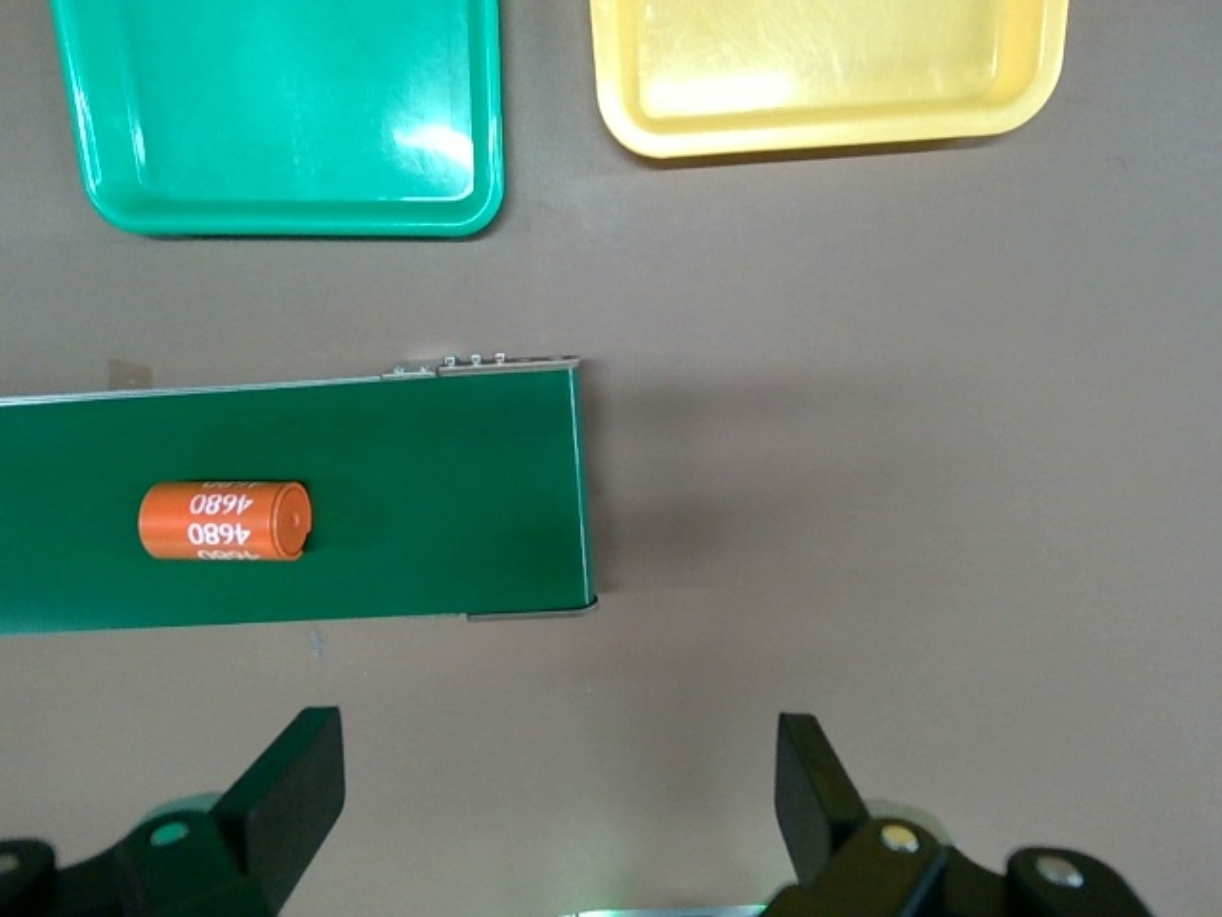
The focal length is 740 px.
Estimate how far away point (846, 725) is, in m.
0.558
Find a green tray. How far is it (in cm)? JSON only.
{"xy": [287, 115], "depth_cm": 45.1}
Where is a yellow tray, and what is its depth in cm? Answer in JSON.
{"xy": [821, 79], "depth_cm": 44.3}
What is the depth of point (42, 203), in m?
0.467
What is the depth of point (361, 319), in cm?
48.4
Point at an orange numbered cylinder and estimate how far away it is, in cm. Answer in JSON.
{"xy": [222, 520], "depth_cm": 41.5}
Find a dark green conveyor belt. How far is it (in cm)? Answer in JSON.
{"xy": [380, 476], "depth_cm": 44.2}
